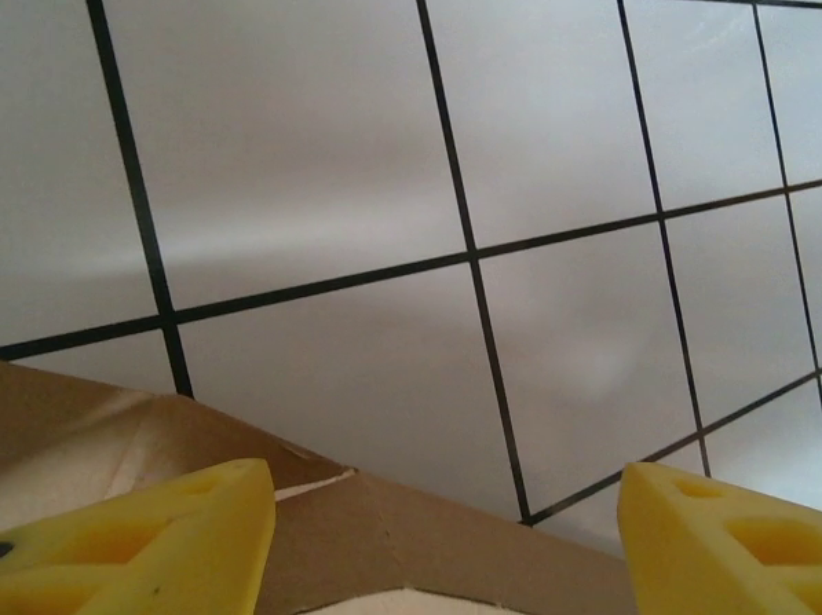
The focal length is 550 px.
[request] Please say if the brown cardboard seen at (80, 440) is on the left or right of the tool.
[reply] Left.
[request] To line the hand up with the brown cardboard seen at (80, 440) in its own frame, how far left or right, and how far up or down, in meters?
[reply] Left by 0.092 meters, down by 0.023 meters.
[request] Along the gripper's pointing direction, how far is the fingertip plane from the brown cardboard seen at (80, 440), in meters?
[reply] ~0.036 meters.
